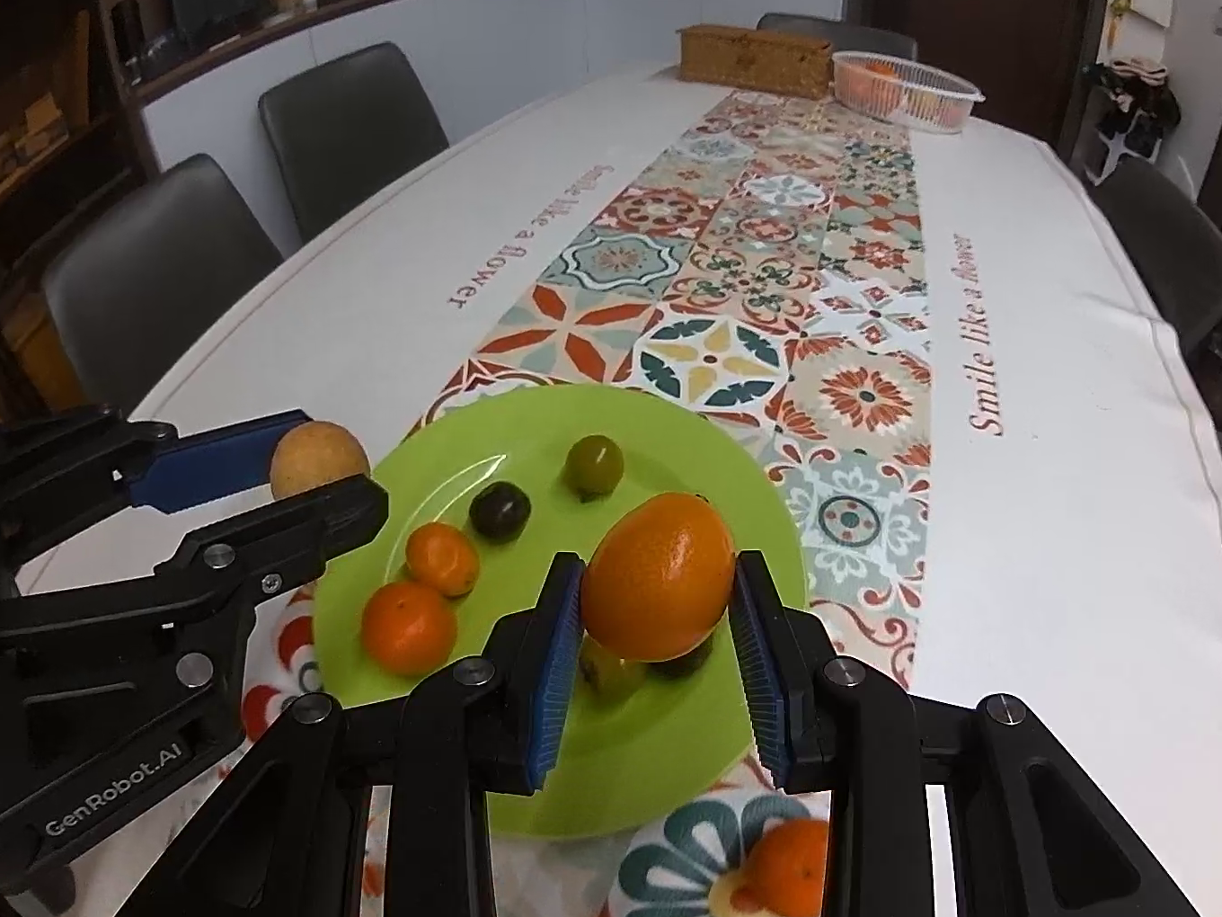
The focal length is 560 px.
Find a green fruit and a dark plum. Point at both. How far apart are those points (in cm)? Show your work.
Green fruit: pixel (595, 467), depth ≈ 25.5 cm
Dark plum: pixel (500, 509), depth ≈ 23.9 cm
Gap across the image ≈ 4.5 cm
Depth gap = 25.5 - 23.9 = 1.6 cm
Total distance = √(gap across the image² + depth gap²) = √(4.5² + 1.6²) = 4.8 cm
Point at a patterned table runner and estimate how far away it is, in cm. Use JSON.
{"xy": [767, 249], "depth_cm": 43.2}
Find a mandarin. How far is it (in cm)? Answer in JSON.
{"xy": [789, 870], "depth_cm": 13.4}
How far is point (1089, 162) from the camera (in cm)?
140.9
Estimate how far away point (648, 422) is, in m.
0.282
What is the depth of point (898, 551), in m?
0.249
